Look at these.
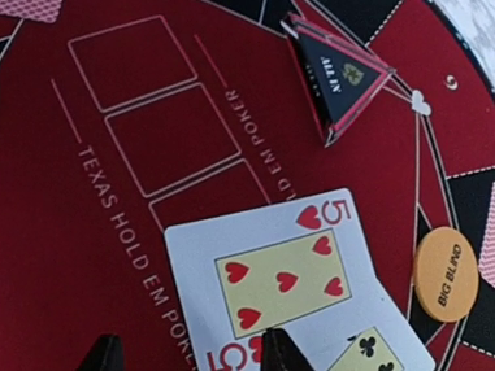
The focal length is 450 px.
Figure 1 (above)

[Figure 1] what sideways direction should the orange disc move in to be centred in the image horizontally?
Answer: Left
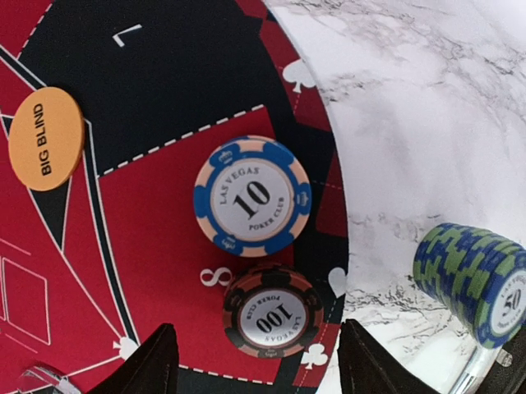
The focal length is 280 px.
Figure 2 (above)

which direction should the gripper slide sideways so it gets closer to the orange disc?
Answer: Left
